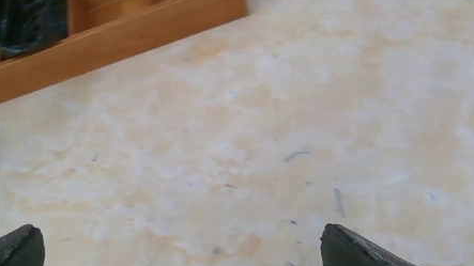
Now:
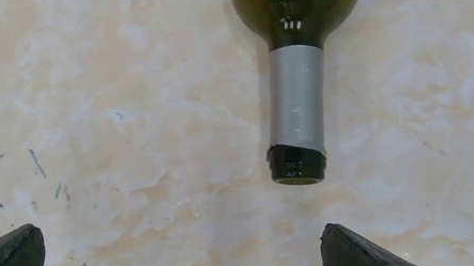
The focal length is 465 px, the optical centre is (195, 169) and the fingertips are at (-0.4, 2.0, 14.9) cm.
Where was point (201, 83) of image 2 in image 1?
out of view
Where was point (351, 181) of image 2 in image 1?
out of view
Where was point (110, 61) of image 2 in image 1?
[437, 149]
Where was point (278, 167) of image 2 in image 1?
out of view
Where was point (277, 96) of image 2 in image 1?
out of view
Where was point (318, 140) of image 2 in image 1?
out of view
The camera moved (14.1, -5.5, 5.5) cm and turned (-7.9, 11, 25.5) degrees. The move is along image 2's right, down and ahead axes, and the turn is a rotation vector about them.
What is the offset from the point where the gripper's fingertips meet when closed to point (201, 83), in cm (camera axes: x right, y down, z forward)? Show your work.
Same point in image 1: out of view, so can't triangulate
Estimated depth ≈ 30.0 cm
Right of the camera = (x - centre x) * depth / focal length = (201 - 195) * 30.0 / 465 = 0.4 cm
Down from the camera = (y - centre y) * depth / focal length = (83 - 169) * 30.0 / 465 = -5.5 cm
Offset = (right, down, depth) - fingertips = (0.4, -5.5, 30.0) - (-0.4, 2.0, 14.9) = (0.8, -7.5, 15.1) cm
If I closed now, would that point be between the fingertips? no
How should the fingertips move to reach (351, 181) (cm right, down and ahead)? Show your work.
Same point in image 1: out of view, so can't triangulate
Estimated depth ≈ 26.8 cm
Right of the camera = (x - centre x) * depth / focal length = (351 - 195) * 26.8 / 465 = 9.0 cm
Down from the camera = (y - centre y) * depth / focal length = (181 - 169) * 26.8 / 465 = 0.7 cm
Offset = (right, down, depth) - fingertips = (9.0, 0.7, 26.8) - (-0.4, 2.0, 14.9) = (9.4, -1.3, 11.9) cm
If I closed now, would that point be between the fingertips? no
